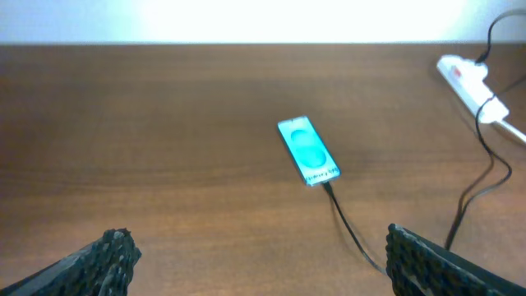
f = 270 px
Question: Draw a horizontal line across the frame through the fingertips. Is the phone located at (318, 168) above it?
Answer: yes

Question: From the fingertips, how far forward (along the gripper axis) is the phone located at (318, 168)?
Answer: 0.345 metres

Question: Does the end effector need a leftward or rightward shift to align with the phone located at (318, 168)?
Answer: right

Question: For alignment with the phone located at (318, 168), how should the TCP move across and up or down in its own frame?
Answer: right: 0.098 metres and down: 0.172 metres

